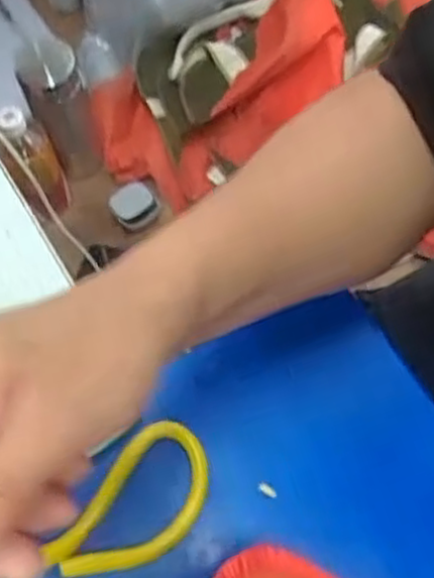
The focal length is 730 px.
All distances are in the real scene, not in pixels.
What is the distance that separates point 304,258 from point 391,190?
0.075m

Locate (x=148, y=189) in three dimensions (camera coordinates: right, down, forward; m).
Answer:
(-0.091, -0.135, 0.976)

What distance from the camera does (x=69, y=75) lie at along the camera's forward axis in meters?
0.868

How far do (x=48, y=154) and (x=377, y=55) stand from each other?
421mm

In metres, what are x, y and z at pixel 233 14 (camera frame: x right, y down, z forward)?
(0.023, -0.390, 1.034)

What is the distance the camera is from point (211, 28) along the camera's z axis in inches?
40.58

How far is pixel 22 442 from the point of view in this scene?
23.5 cm

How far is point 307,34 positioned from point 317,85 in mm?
69

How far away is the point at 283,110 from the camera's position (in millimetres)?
943

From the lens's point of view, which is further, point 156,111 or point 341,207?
point 156,111

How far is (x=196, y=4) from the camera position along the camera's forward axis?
0.995 m

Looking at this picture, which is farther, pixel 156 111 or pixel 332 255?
pixel 156 111

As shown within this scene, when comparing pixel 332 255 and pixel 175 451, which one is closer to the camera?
pixel 332 255

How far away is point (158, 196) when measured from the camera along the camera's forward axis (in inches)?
38.48

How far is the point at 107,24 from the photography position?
97.7 cm

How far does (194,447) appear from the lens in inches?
16.12

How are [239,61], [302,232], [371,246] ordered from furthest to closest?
[239,61], [371,246], [302,232]

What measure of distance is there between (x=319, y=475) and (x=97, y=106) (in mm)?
687

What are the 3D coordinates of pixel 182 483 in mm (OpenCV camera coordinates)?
(-19, 107, 405)

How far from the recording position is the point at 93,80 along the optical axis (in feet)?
3.312

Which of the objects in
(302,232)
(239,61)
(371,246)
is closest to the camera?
(302,232)

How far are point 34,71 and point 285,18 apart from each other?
0.322 meters

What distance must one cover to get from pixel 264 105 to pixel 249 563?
0.696 metres
